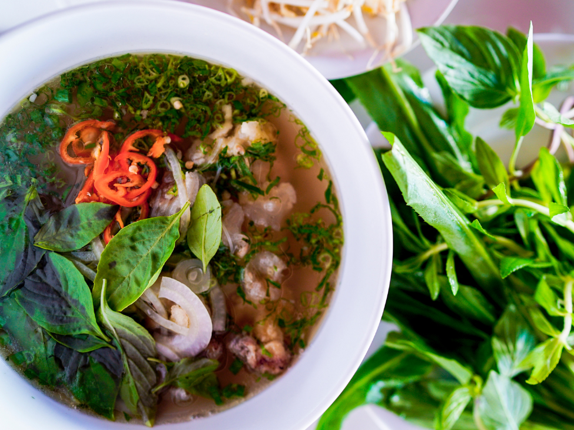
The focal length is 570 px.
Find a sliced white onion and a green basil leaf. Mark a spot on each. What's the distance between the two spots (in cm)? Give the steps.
Sliced white onion: pixel (179, 191), depth ≈ 27.1 cm
Green basil leaf: pixel (442, 215), depth ≈ 26.4 cm
Gap in the image plane ≈ 12.4 cm
Depth gap = 27.1 - 26.4 = 0.7 cm
Distance = √(gap in the image plane² + depth gap²) = √(12.4² + 0.7²) = 12.4 cm
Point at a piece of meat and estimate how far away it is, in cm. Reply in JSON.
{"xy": [258, 356], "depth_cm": 29.2}
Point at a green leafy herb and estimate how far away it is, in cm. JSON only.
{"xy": [135, 259], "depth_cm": 25.8}
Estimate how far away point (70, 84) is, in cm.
26.5
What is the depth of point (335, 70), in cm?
34.1
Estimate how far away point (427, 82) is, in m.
0.363
